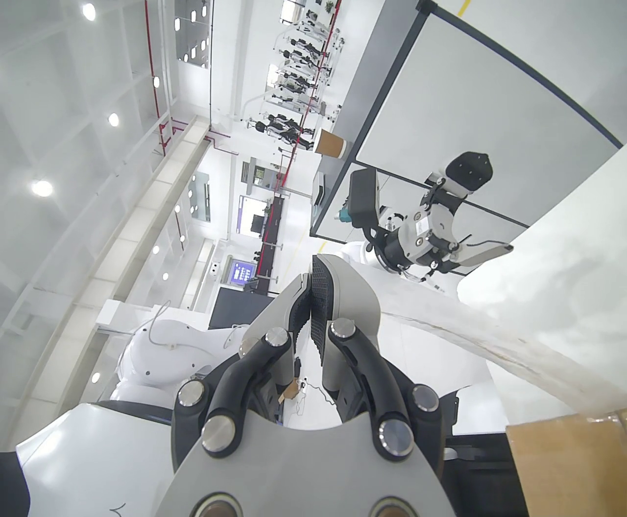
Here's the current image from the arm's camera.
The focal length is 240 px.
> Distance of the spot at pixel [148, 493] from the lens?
Approx. 0.240 m
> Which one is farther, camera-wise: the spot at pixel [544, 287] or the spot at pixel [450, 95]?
The spot at pixel [450, 95]
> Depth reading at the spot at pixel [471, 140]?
Approx. 0.640 m
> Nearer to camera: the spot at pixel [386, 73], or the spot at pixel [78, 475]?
The spot at pixel [78, 475]
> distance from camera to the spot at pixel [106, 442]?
Approx. 0.269 m
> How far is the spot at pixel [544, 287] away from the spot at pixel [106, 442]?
Approx. 0.689 m
